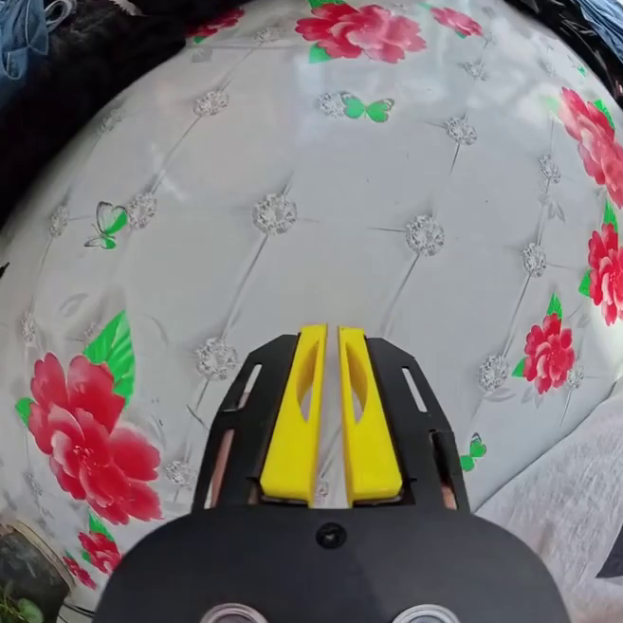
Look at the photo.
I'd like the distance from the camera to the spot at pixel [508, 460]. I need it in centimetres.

19.4 centimetres

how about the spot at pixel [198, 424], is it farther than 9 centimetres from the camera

yes

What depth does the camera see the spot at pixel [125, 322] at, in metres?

0.197 metres

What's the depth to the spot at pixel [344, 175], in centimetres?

20.0 centimetres

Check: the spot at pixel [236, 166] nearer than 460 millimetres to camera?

yes

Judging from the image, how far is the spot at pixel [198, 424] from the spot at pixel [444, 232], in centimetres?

25.8 centimetres

